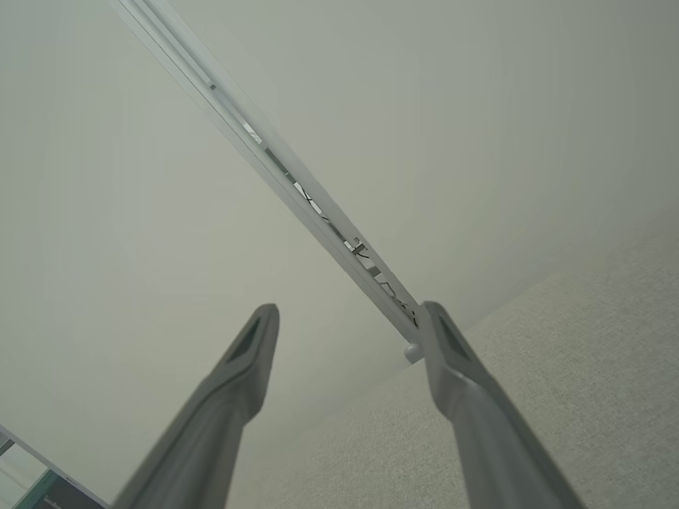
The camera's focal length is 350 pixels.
Q: Which is nearer to us in this shot, the spot at pixel 660,285 or the spot at pixel 591,139?
A: spot at pixel 660,285
Q: Guess how far the spot at pixel 496,98 is from the lens. In inches, please.
A: 23.3
Q: Judging by depth only, is the spot at pixel 516,162 nearer to the viewer than the spot at pixel 675,379?
A: No.
Q: Quick sanity check: the spot at pixel 182,246 more than 70 inches out from the camera?
A: No.
